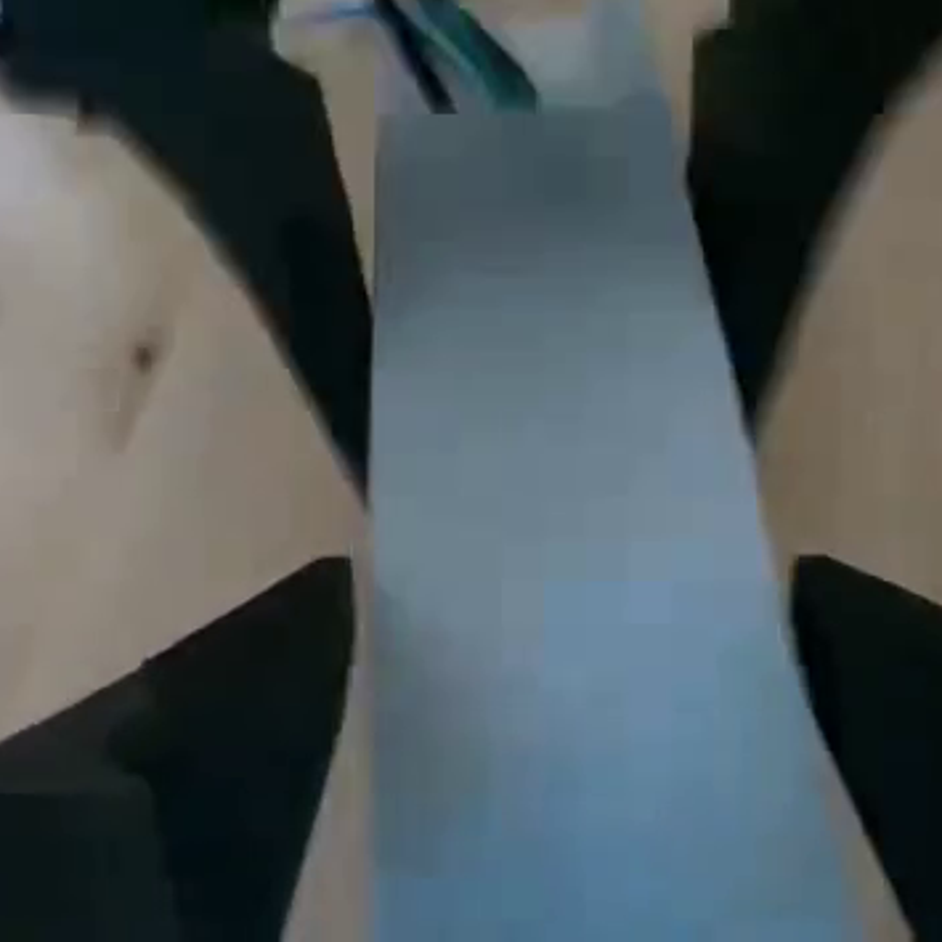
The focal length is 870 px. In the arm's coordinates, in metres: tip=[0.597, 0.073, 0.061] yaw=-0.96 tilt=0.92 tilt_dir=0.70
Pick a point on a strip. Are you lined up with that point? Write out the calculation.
Strip: at (542, 521)
Spot straight below the gripper: (587, 614)
Offset right in the picture ~ -0.005 m
Offset up in the picture ~ 0.011 m
Picture right, in the arm's axes = (cos(yaw), sin(yaw)) = (cos(-0.96), sin(-0.96)) = (0.574, -0.819)
Picture up, in the arm's axes = (-sin(yaw), cos(yaw)) = (0.819, 0.574)
Move = offset right * picture right + offset up * picture up = -0.005 * (0.574, -0.819) + 0.011 * (0.819, 0.574) = (0.006, 0.010) m
Goal = tip + move = (0.597, 0.073) + (0.006, 0.010) = (0.603, 0.083) m
Length of the move = sqrt(0.006**2 + 0.010**2) = 0.012 m
Lined up (within 0.02 m)? 0.012 < 0.02, so yes
